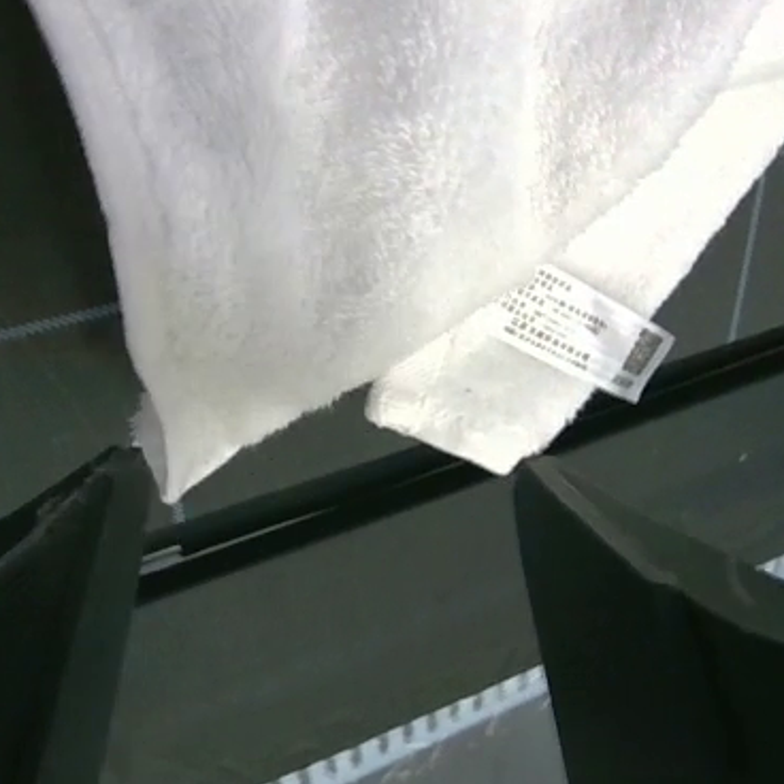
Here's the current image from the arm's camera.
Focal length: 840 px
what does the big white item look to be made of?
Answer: Soft, fleecy fabric
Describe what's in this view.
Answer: A fluffy white cloth with a printed white tag hangs between two dark gripper fingers, above a dark surface with a black bar or edge running across it.
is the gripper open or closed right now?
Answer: Open
Does the care label at column 586, row 329 appear on the left or right relative to the tool tip?
Answer: Right
